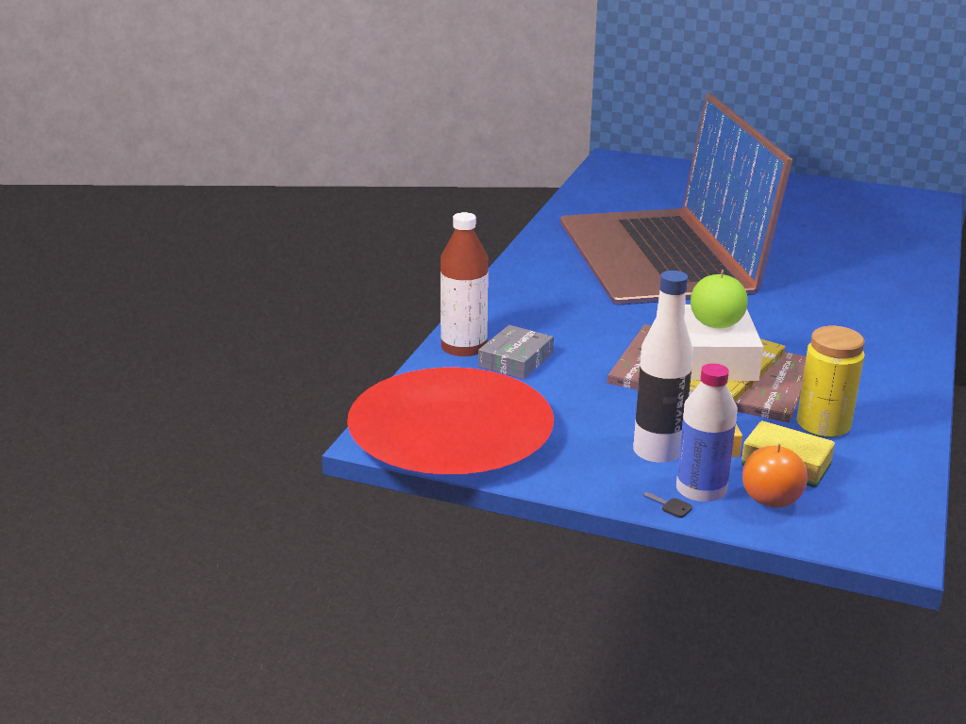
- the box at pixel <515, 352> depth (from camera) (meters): 1.6
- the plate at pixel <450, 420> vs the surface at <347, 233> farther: surface at <347, 233>
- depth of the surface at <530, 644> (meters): 2.3
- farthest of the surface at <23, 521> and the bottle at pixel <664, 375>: surface at <23, 521>
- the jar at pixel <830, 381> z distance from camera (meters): 1.5
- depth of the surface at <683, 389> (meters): 1.4
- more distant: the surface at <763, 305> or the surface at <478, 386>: surface at <763, 305>
